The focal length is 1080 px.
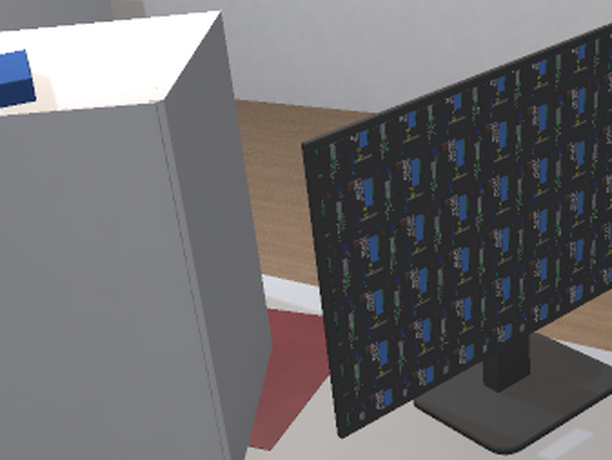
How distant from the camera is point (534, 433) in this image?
1.224m

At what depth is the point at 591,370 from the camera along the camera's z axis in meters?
1.327

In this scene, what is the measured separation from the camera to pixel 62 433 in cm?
118.8

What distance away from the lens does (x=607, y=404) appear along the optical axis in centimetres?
127.5

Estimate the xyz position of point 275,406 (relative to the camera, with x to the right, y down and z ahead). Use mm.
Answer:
(-39, 221, 1348)

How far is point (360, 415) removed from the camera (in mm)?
1151

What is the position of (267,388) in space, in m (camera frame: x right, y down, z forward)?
(-0.049, 0.204, 1.388)

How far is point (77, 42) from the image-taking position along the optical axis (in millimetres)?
1238

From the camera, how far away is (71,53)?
1.198 meters

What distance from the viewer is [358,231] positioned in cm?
107.4

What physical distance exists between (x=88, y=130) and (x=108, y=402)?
1.025ft

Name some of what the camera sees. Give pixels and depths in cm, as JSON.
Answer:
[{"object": "monitor", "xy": [493, 231], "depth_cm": 119.7}, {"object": "block", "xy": [11, 79], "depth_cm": 105.0}]
